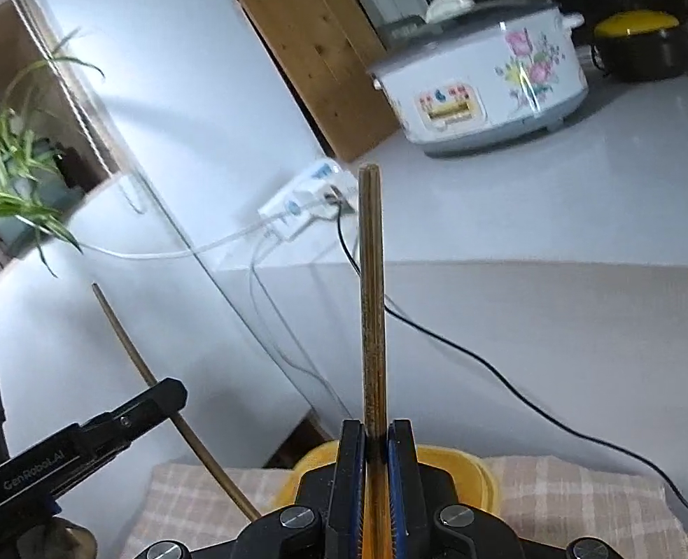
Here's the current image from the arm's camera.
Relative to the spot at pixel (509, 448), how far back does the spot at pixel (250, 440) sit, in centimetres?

~27 centimetres

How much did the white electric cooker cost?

Can't tell from the photo.

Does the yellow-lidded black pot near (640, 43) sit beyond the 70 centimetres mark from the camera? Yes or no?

no

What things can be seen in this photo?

There are two robot grippers, two thin sticks, a white cooker, a black pot with a yellow top, a power strip with cords, a green plant, a yellow object and a checked cloth.

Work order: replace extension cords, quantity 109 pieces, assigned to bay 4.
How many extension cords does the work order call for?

109 pieces.

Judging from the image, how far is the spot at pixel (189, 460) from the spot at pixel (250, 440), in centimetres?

~12 centimetres

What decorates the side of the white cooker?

Pink flowers with leaves.

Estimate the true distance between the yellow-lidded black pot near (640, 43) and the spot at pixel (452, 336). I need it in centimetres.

~50 centimetres

